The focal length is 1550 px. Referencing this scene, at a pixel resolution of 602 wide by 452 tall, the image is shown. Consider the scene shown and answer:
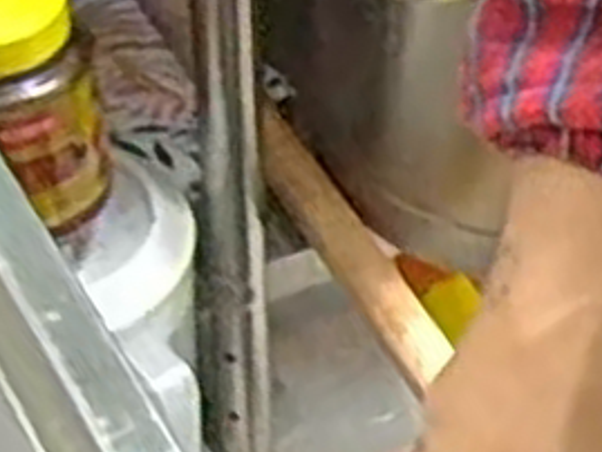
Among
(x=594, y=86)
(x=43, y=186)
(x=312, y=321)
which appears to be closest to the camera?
(x=594, y=86)

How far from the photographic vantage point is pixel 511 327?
32.6 cm

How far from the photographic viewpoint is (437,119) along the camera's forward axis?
3.084ft

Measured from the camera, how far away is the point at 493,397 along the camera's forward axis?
325 mm

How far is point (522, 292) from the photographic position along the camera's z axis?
0.326m

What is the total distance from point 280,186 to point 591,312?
647 millimetres

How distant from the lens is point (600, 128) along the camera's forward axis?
1.044ft

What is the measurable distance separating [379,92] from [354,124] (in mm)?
26

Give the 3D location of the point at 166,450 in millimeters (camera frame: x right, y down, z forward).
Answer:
(-47, 79, 550)

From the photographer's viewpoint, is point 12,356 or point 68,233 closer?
point 12,356

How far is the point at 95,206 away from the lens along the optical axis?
2.793 feet

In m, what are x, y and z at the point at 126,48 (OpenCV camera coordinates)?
(-0.118, -0.120, 1.076)

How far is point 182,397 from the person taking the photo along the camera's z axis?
84.6cm

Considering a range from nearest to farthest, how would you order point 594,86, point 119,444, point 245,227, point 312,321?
point 594,86
point 119,444
point 245,227
point 312,321

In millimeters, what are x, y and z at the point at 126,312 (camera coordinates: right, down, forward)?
(-94, 47, 849)

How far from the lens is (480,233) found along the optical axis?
903 mm

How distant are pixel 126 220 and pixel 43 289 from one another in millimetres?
288

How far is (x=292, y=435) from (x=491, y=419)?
33.15 inches

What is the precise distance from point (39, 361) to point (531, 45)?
0.984 ft

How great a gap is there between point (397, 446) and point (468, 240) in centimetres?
31.0

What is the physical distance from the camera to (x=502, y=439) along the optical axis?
32.0cm

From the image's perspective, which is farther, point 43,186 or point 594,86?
point 43,186

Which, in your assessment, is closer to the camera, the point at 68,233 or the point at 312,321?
the point at 68,233
